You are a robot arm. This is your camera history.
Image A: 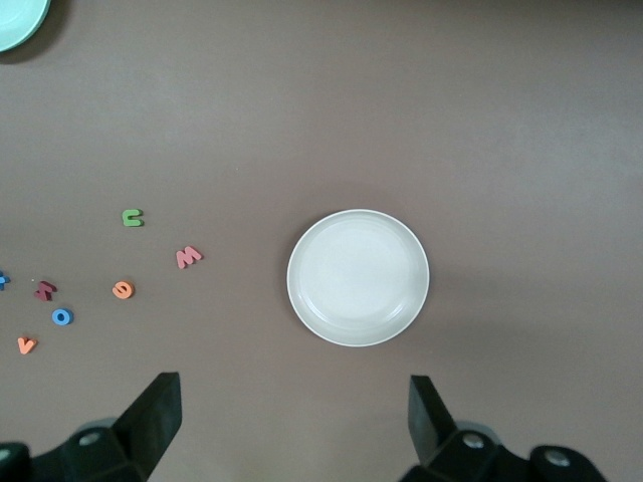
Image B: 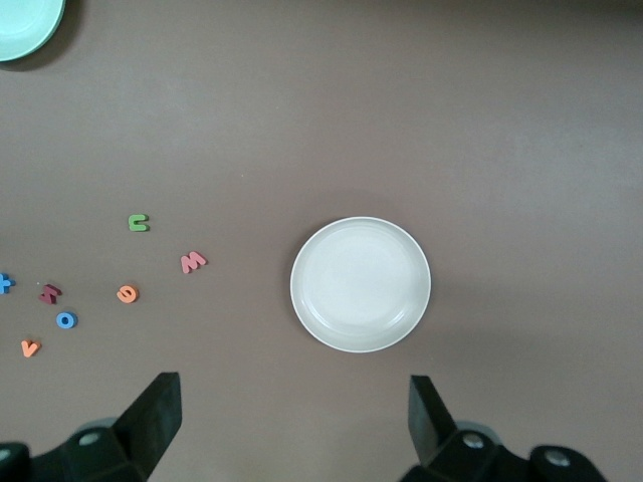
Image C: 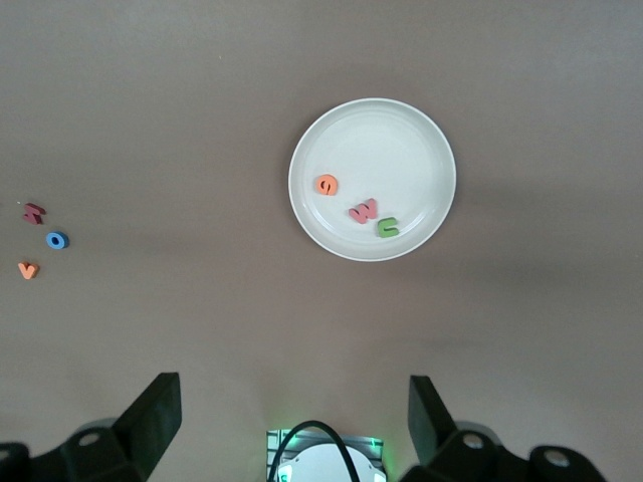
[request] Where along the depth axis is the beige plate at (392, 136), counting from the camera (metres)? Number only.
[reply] 0.456
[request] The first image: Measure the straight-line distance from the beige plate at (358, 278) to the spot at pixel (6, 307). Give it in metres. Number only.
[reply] 0.519
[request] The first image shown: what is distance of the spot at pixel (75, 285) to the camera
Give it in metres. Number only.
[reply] 0.564
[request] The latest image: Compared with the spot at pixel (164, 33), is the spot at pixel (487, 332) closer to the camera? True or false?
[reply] false
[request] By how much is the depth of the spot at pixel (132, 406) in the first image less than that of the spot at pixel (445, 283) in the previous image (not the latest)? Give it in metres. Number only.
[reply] 0.450
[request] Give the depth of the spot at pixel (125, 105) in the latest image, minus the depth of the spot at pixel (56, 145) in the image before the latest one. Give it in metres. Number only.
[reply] -0.071
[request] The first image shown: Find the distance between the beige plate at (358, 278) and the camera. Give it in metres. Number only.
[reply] 0.561
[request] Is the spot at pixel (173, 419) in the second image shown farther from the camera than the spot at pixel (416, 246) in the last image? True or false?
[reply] false
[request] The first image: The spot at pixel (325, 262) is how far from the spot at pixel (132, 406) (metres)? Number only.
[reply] 0.438
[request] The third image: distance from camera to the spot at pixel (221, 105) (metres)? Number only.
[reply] 0.460
